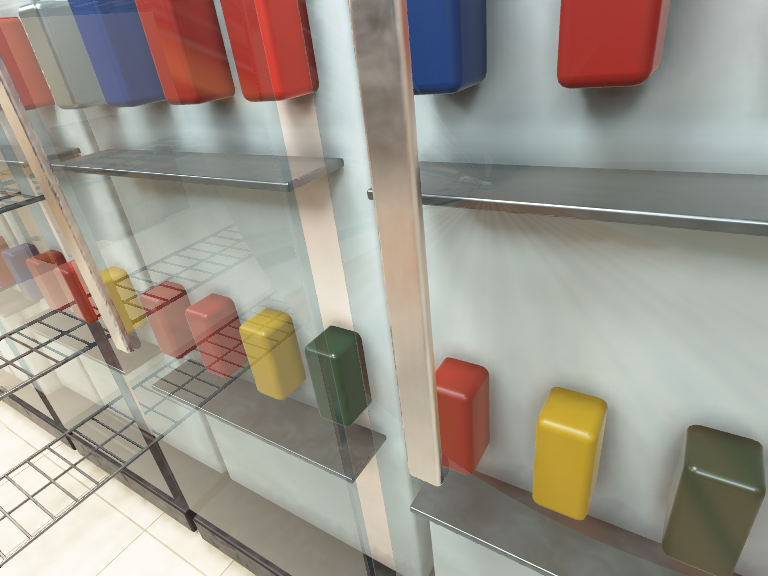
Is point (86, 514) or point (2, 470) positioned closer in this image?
point (86, 514)

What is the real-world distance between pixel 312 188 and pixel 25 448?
2297 mm

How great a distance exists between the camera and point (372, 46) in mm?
460

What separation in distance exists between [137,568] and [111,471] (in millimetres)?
483

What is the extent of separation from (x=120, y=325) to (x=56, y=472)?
1.424m

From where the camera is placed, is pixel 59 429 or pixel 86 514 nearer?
pixel 86 514

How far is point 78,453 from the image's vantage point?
217.3 cm

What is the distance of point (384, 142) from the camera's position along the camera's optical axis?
504 mm

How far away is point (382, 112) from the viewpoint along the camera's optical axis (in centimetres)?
48.8

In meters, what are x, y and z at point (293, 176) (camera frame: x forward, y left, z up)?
(0.726, 0.139, 0.172)

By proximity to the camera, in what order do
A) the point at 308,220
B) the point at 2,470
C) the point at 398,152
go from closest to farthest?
the point at 398,152 < the point at 308,220 < the point at 2,470

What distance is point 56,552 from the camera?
1.740 meters

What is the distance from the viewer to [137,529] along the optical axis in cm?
178.6

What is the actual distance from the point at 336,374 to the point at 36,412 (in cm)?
211.6

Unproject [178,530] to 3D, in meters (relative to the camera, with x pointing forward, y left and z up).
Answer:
(1.762, 0.769, -0.907)

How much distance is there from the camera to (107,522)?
1.828 meters

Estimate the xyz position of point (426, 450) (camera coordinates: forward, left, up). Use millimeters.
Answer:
(718, -65, -248)

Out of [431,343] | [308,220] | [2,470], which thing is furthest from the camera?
[2,470]

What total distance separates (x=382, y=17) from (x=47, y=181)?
0.882 metres

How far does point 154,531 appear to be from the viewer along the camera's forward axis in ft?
5.808

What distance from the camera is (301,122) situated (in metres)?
0.806

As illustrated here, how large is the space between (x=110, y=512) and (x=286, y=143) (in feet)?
5.860

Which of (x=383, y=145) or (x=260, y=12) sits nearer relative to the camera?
(x=383, y=145)
